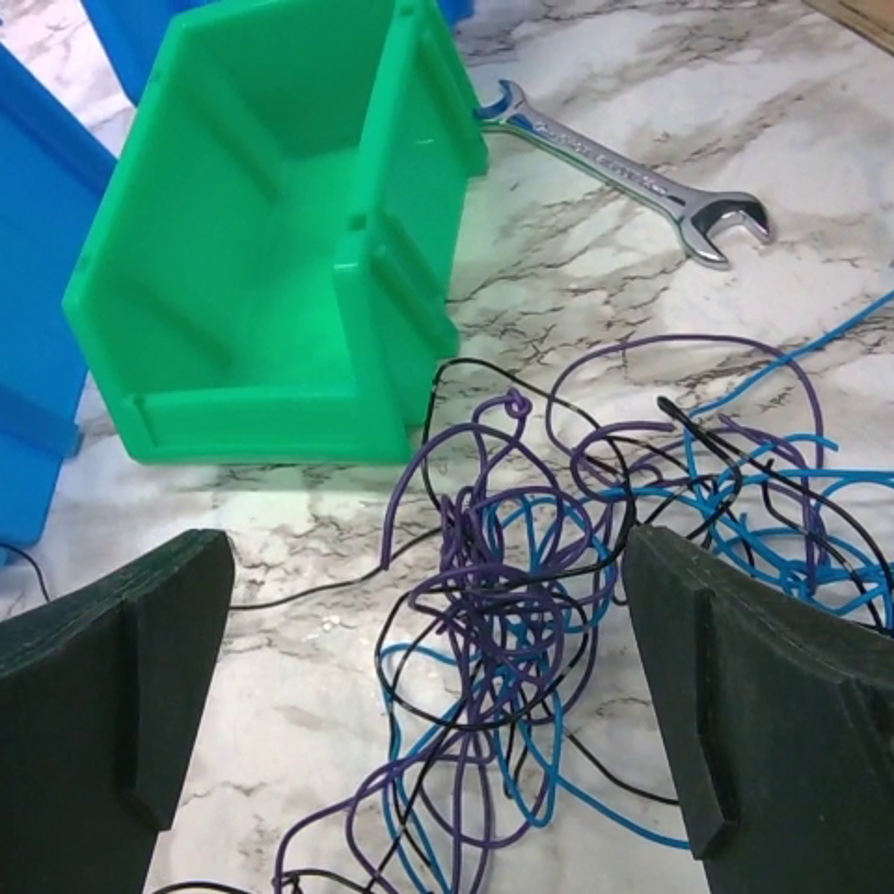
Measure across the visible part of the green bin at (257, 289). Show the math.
True size ≈ 13.7 cm
Edges: (92, 230), (457, 230)
Apparent size = 457 - 92 = 365 px
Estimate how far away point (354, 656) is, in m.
0.25
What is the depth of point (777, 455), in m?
0.23
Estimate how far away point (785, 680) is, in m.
0.08
